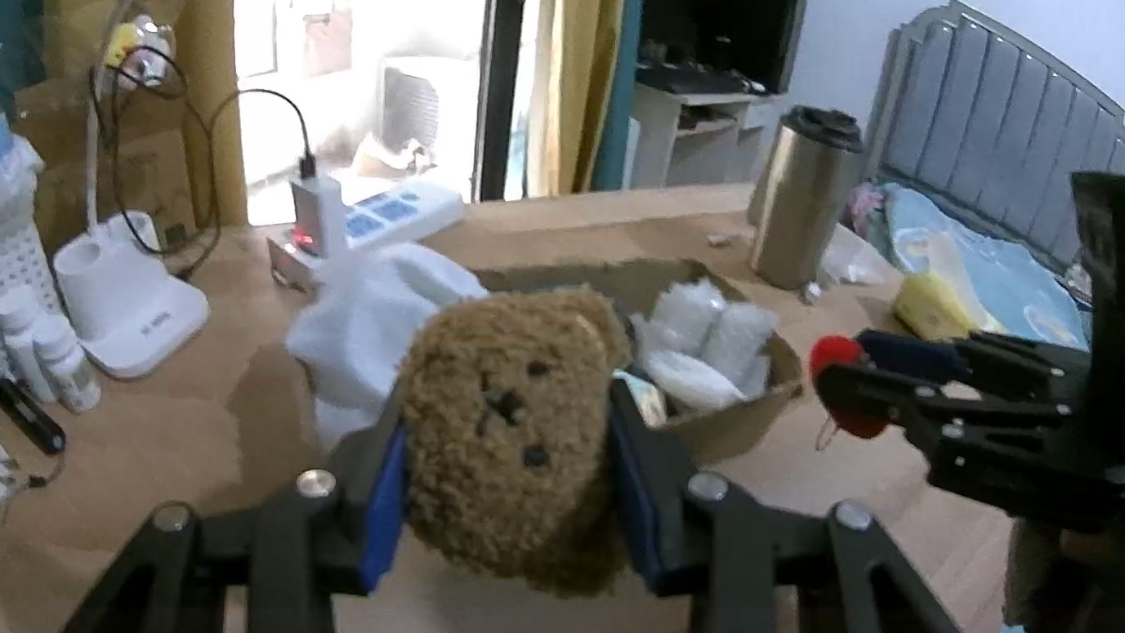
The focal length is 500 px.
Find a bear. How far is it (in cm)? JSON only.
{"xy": [511, 442], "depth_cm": 9.2}
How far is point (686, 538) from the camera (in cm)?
6.9
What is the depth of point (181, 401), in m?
0.26
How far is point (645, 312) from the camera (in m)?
0.34
